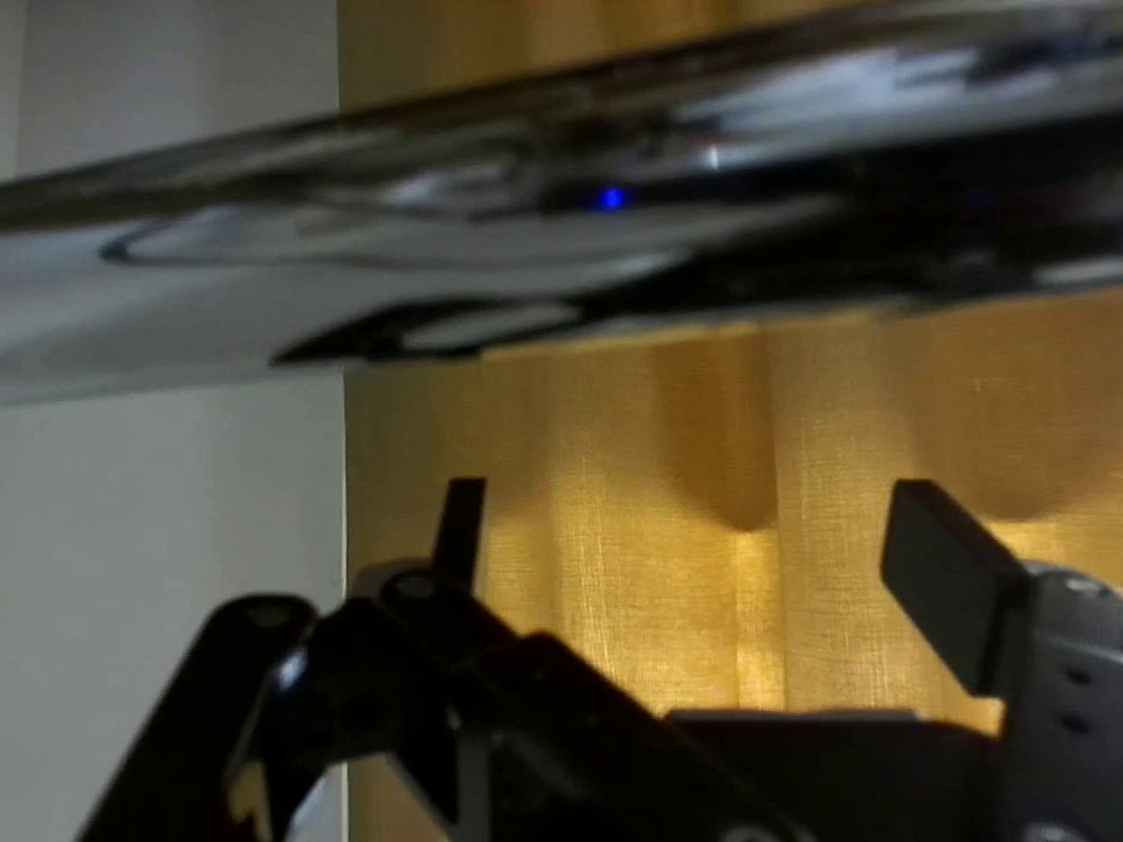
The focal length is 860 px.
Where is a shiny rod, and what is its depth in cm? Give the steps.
Position in the image: (474, 222)
Edge pixels: (507, 85), (533, 339)
Span in the image = √((533 − 507)² + (339 − 85)²) = 255 px
Actual span ≈ 2.3 cm
Distance from the camera = focal length × actual span ÷ span in the image = 860 × 2.3 ÷ 255 = 7.8 cm
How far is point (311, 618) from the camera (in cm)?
11.2
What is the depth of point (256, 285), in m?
0.084
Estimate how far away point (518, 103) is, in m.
0.077
